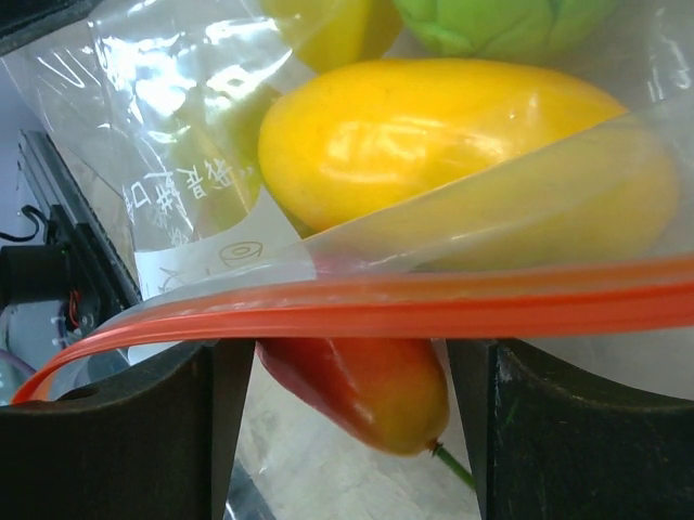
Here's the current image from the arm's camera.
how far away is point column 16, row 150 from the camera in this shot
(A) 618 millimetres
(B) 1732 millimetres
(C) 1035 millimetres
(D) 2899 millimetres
A
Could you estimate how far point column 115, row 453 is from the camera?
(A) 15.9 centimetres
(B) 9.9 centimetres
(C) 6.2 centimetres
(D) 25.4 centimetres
C
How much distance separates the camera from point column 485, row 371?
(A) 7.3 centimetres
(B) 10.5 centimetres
B
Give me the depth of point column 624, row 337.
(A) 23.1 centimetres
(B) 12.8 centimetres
B
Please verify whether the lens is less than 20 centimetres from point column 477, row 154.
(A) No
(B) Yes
B
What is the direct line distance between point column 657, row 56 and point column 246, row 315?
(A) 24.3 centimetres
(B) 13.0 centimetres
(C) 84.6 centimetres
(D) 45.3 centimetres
B
